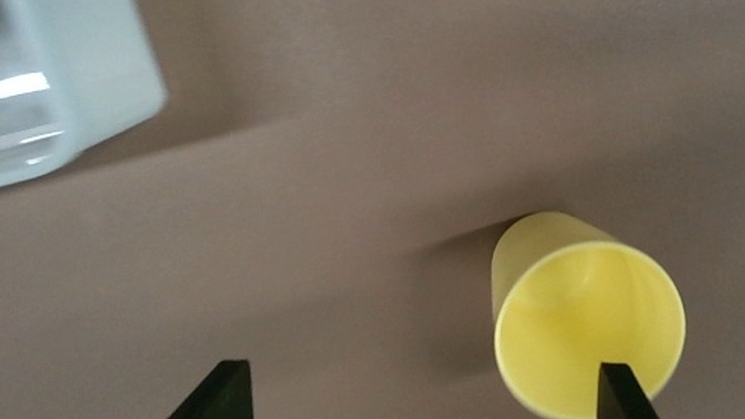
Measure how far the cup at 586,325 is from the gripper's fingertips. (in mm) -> roughly 139mm
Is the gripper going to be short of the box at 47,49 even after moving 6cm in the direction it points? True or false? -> false
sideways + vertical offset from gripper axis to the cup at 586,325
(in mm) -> right: 70mm, down: 21mm
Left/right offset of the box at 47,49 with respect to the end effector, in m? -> left: 0.117m
